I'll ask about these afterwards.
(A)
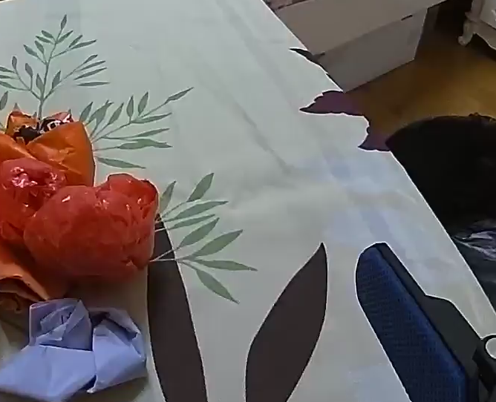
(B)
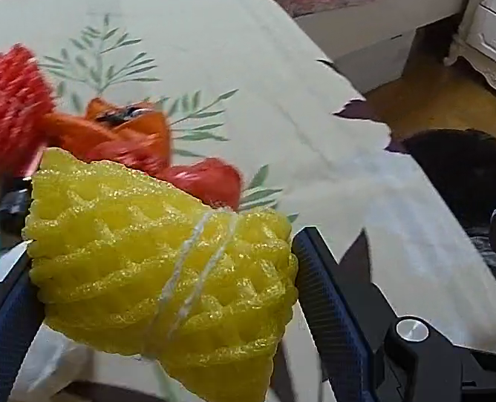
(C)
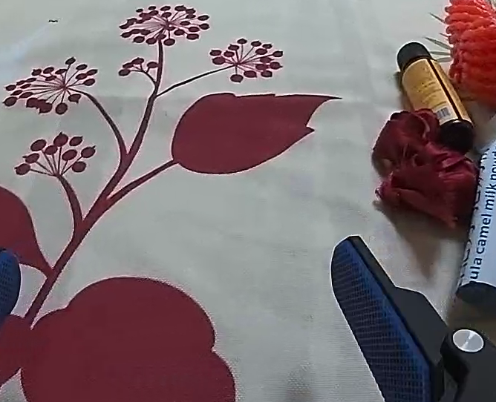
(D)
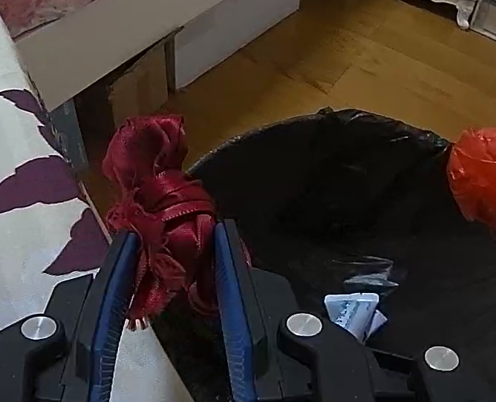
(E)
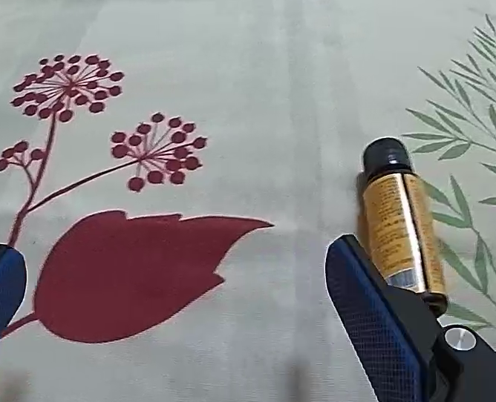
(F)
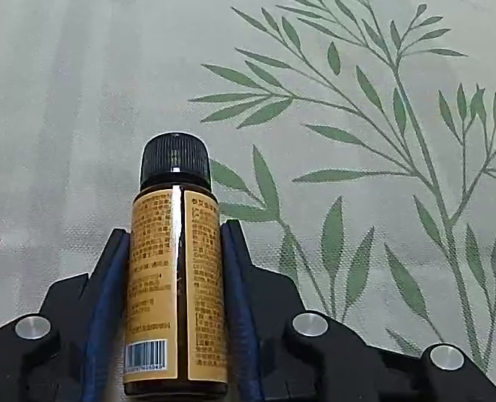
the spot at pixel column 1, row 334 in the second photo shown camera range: 7.5 cm
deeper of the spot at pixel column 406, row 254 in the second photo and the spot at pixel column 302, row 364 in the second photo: The spot at pixel column 406, row 254 in the second photo
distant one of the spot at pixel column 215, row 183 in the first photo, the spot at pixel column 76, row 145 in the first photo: The spot at pixel column 215, row 183 in the first photo
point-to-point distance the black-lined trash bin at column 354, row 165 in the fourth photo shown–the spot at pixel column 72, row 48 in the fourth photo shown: 57.7 cm
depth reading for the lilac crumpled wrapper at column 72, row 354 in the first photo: 14.5 cm
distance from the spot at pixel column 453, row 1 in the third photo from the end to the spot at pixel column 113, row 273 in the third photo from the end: 178.7 cm
